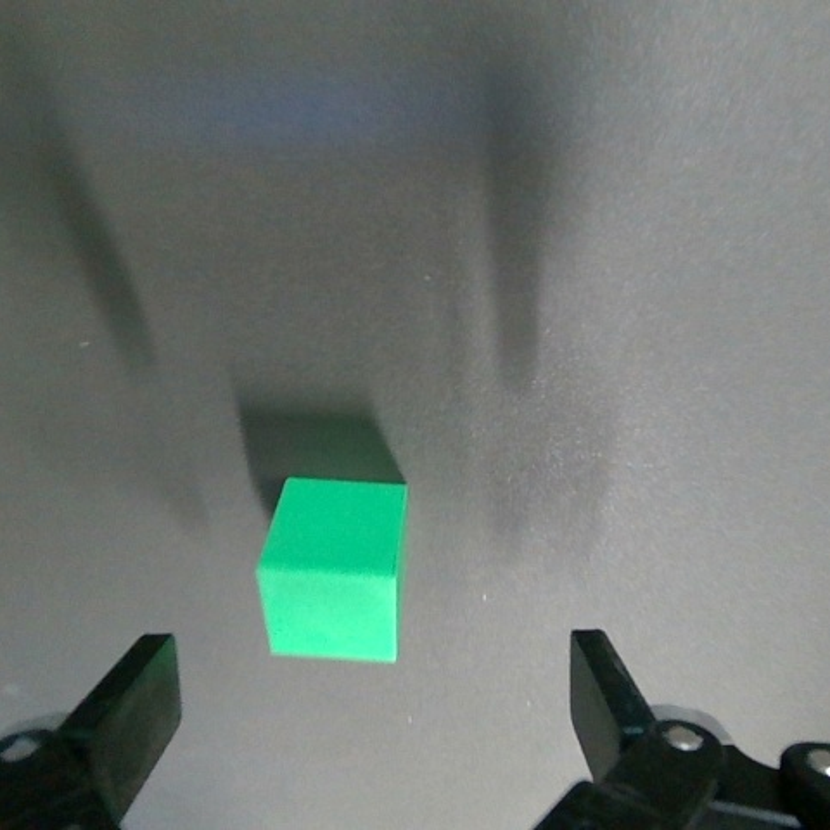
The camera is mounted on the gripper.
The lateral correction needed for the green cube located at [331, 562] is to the left.
